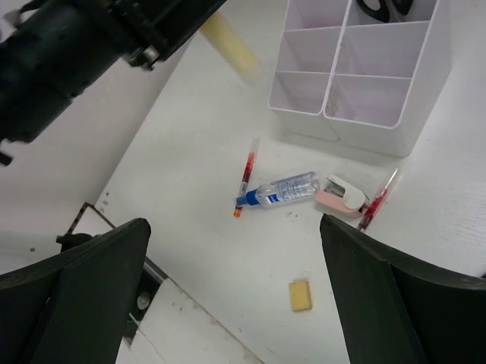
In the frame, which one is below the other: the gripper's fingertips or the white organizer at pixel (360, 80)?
the gripper's fingertips
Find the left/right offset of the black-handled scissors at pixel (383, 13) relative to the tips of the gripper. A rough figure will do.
7 in to the right
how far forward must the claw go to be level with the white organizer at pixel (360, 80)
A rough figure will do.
approx. 9 in
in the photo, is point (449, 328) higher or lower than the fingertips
lower
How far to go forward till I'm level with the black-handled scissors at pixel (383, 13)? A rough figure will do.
approx. 11 in
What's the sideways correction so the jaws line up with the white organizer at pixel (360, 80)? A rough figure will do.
5 in to the right
